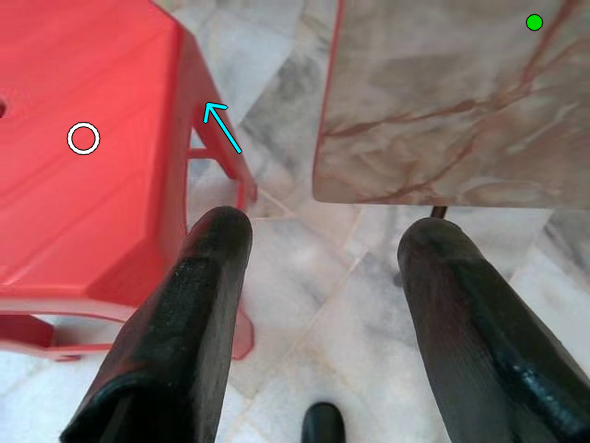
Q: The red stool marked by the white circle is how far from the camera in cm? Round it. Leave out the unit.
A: 27
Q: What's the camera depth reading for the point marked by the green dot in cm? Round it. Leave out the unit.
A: 23
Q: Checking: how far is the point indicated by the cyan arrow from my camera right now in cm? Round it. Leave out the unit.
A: 43
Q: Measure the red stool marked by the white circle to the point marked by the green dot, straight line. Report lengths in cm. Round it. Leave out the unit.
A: 32
